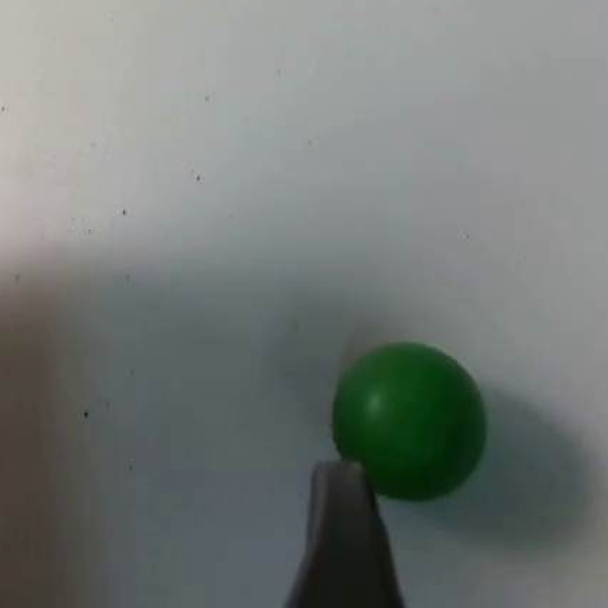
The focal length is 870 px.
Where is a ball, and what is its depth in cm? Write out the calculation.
Pixel: (407, 406)
Endpoints: (409, 343), (409, 499)
Span in the image = 499 - 343 = 156 px
Physical span ≈ 4.5 cm
Distance = focal length · physical span / span in the image = 870 · 4.5 / 156 = 25.1 cm
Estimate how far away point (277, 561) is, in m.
0.28
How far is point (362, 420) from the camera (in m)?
0.25
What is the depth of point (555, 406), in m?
0.27
